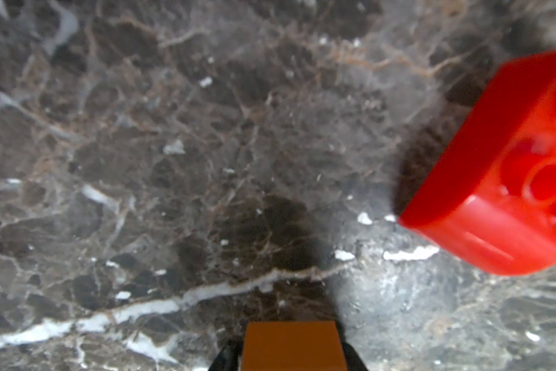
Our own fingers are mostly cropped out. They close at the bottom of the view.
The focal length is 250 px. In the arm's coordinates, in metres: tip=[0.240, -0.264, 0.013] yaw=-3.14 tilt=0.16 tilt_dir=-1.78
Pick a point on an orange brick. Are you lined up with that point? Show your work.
Orange brick: at (293, 356)
Spot straight below the gripper: (282, 354)
Error right in the picture ≈ 0.003 m
Error up in the picture ≈ 0.014 m
Picture right, in the arm's axes = (cos(yaw), sin(yaw)) = (cos(-3.14), sin(-3.14)) = (-1.000, -0.002)
Picture up, in the arm's axes = (-sin(yaw), cos(yaw)) = (0.002, -1.000)
Move = error right × picture right + error up × picture up = 0.003 × (-1.000, -0.002) + 0.014 × (0.002, -1.000) = (-0.003, -0.014) m
New position = tip + move = (0.240, -0.264) + (-0.003, -0.014) = (0.237, -0.278) m
Distance to move = √((-0.003)² + (-0.014)²) = 0.014 m
Lined up (within 0.02 m)? 0.014 < 0.02, so yes
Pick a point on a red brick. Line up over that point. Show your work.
Red brick: at (528, 166)
Spot straight below the gripper: (282, 354)
Error right in the picture ≈ 0.050 m
Error up in the picture ≈ 0.070 m
Picture right, in the arm's axes = (cos(yaw), sin(yaw)) = (cos(-3.14), sin(-3.14)) = (-1.000, -0.002)
Picture up, in the arm's axes = (-sin(yaw), cos(yaw)) = (0.002, -1.000)
Move = error right × picture right + error up × picture up = 0.050 × (-1.000, -0.002) + 0.070 × (0.002, -1.000) = (-0.050, -0.070) m
New position = tip + move = (0.240, -0.264) + (-0.050, -0.070) = (0.190, -0.334) m
Distance to move = √((-0.050)² + (-0.070)²) = 0.086 m
Lined up already (within 0.02 m)? 0.086 ≥ 0.02, so no
